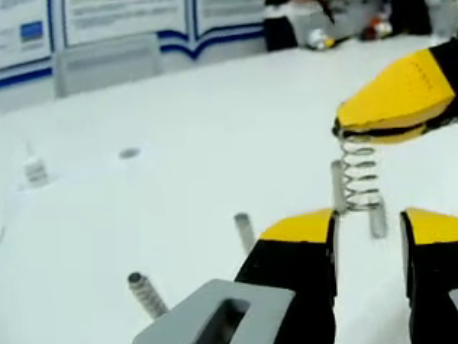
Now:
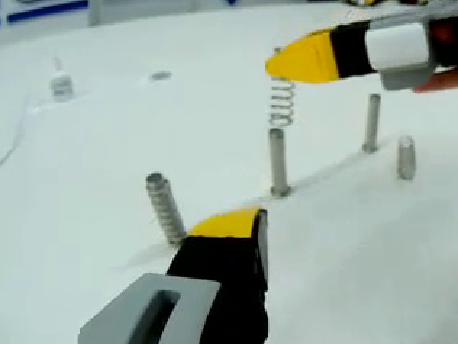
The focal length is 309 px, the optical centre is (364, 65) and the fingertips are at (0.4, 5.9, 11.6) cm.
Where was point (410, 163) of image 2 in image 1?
[381, 222]
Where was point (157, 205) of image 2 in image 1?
[142, 300]
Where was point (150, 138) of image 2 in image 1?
[126, 227]
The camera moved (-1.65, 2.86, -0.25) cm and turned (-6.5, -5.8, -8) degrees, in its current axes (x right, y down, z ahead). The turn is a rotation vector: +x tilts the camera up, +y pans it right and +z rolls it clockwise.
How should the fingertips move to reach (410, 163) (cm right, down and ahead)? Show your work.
Match in image 1: (381, 222)
Lens distortion: too large to triangulate
Depth ≈ 26.8 cm
Right of the camera ≈ 4.2 cm
Down from the camera ≈ 8.9 cm
From the fingertips = (right, down, depth) − fingertips = (4.2, 8.9, 26.8) − (0.4, 5.9, 11.6) = (3.8, 3.0, 15.2) cm
Between the fingers? no
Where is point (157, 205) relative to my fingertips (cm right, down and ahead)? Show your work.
Match in image 1: (142, 300)
Lens distortion: too large to triangulate
Depth ≈ 13.8 cm
Right of the camera ≈ -12.2 cm
Down from the camera ≈ 8.2 cm
From the fingertips = (right, down, depth) − fingertips = (-12.2, 8.2, 13.8) − (0.4, 5.9, 11.6) = (-12.6, 2.3, 2.2) cm
Between the fingers? no
